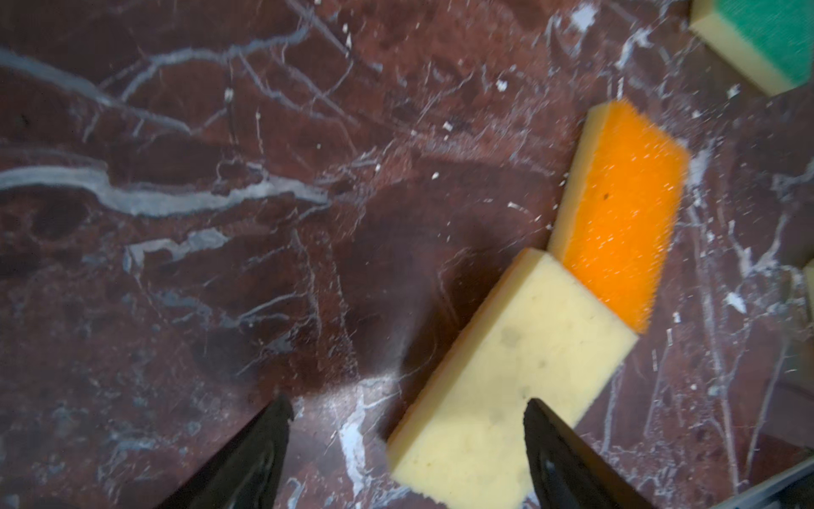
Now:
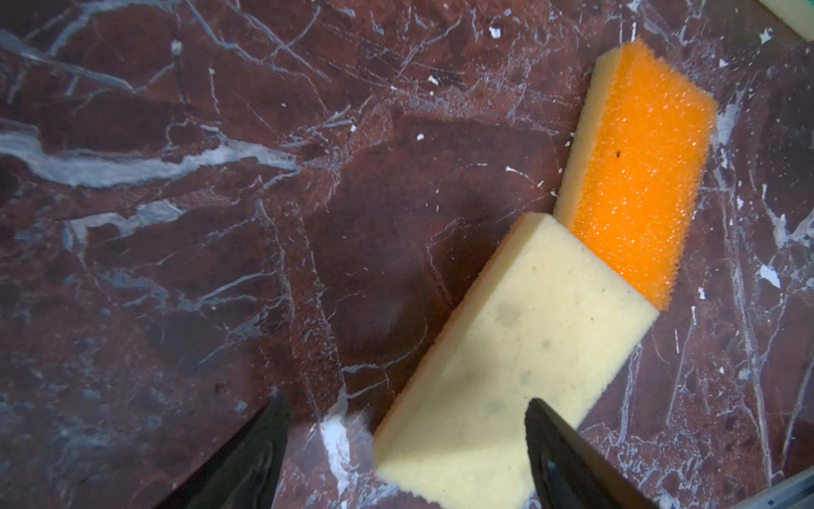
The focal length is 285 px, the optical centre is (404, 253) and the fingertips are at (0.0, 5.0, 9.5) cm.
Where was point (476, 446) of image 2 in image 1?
[479, 452]
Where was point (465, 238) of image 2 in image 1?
[471, 265]
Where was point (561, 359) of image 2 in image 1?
[555, 376]
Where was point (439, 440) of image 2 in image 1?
[447, 446]
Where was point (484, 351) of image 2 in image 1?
[489, 369]
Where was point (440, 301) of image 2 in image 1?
[448, 322]
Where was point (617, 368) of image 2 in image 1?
[602, 385]
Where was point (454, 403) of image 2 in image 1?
[461, 413]
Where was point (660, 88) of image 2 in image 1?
[642, 139]
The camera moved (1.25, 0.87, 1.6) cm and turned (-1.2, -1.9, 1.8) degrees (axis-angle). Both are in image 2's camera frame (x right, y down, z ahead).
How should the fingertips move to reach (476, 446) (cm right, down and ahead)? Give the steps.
Same point in image 1: (479, 452)
Lens distortion: small
With the camera's turn undone = (479, 452) rotated by (1.2, 1.9, -1.8) degrees = (494, 443)
Shift in x = 494 - 476 = 18 px
Pixels from centre = 494 - 404 = 90 px
Depth = (focal length * move right - pixels from centre * move ahead) / shift = (285 * 1.25 - 90 * 1.6) / 18 = (356.25 - 144) / 18 = 212.25 / 18 = 11.8 cm
Right of the camera ≈ 3.0 cm
Down from the camera ≈ 7.5 cm
From the fingertips = (right, down, depth) - fingertips = (3.0, 7.5, 11.8) - (0.0, 5.0, 9.5) = (3.0, 2.5, 2.3) cm
Would the fingertips close on that exact spot? no
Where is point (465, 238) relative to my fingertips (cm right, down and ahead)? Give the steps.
Same point in image 1: (471, 265)
Lens distortion: small, but non-square pixels can throw off triangulation
Depth by eye ≈ 14.0 cm
Right of the camera = (x - centre x) * depth / focal length = (465 - 404) * 14.0 / 285 = 3.0 cm
Down from the camera = (y - centre y) * depth / focal length = (238 - 253) * 14.0 / 285 = -0.7 cm
From the fingertips = (right, down, depth) - fingertips = (3.0, -0.7, 14.0) - (0.0, 5.0, 9.5) = (3.0, -5.7, 4.5) cm
Would the fingertips close on that exact spot? no
